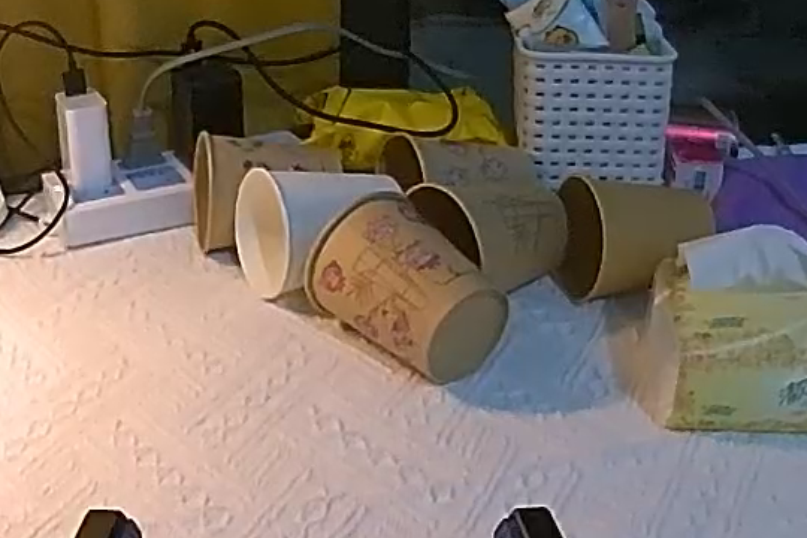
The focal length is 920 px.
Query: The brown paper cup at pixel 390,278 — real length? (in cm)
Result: 9.9 cm
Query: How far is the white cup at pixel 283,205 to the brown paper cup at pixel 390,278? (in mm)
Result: 81 mm
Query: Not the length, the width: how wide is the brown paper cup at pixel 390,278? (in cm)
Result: 6.0 cm
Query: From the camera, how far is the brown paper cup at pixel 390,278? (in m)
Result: 0.433 m
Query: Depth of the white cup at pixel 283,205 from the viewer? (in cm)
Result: 48.0 cm
